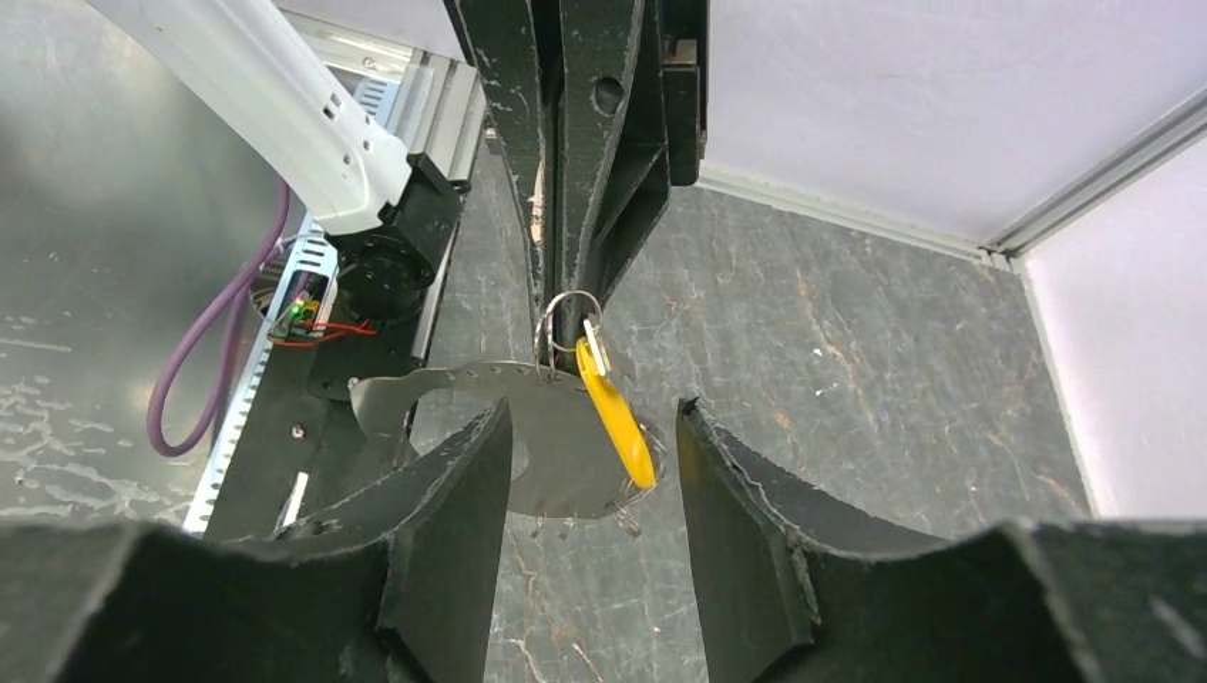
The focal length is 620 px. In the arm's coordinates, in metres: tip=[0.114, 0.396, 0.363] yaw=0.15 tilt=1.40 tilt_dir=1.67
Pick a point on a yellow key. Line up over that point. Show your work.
Yellow key: pixel (615, 413)
Spot straight below the gripper: (457, 588)
Offset right in the image ≈ 0.013 m
Offset up in the image ≈ 0.010 m
Image right, in the arm's axes = (cos(yaw), sin(yaw)) = (cos(0.15), sin(0.15)) = (0.989, 0.149)
Image up, in the arm's axes = (-sin(yaw), cos(yaw)) = (-0.149, 0.989)
Move = offset right × image right + offset up × image up = 0.013 × (0.989, 0.149) + 0.010 × (-0.149, 0.989) = (0.011, 0.012) m
Goal = tip + move = (0.114, 0.396) + (0.011, 0.012) = (0.125, 0.408) m
Length of the move = √(0.011² + 0.012²) = 0.016 m
Lined up to begin with (within 0.02 m)? 0.016 < 0.02, so yes
